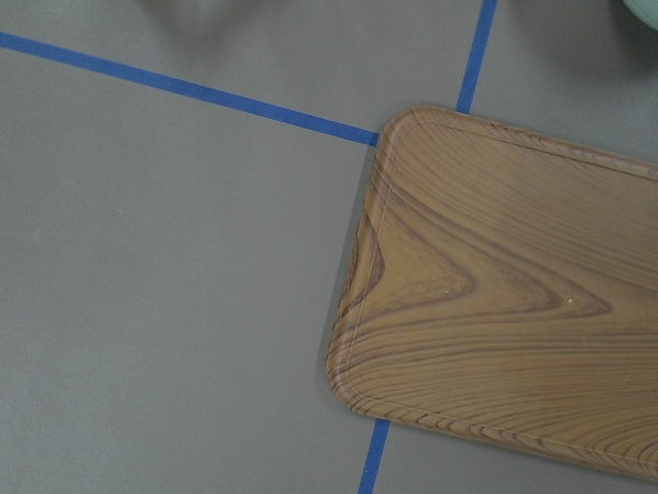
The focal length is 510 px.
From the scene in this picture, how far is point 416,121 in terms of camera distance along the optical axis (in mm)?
342

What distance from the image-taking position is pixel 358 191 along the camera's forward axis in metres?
0.350

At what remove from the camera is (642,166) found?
352mm

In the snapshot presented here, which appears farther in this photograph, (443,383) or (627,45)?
(627,45)

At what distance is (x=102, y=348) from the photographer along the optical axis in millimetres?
338

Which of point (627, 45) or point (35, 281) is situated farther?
point (627, 45)

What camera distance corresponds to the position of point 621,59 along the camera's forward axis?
1.198ft

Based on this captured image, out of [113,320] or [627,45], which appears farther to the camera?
[627,45]

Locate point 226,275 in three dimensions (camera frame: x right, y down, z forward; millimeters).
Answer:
(-69, 19, 344)

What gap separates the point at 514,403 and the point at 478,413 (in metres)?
0.025

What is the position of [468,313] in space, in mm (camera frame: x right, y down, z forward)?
(92, 44, 341)

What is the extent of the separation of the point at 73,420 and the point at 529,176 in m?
0.344

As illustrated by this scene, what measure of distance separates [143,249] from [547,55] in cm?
31.0

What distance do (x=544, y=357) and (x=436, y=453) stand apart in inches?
3.85

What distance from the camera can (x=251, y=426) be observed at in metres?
0.343

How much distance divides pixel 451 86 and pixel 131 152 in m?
0.224

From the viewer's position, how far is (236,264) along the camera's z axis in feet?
1.130

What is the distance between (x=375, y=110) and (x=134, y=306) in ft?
0.689

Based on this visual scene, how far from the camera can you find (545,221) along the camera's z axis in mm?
346

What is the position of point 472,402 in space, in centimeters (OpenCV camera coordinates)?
(9.5, 10.3, 34.0)

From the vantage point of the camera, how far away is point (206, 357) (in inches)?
13.46
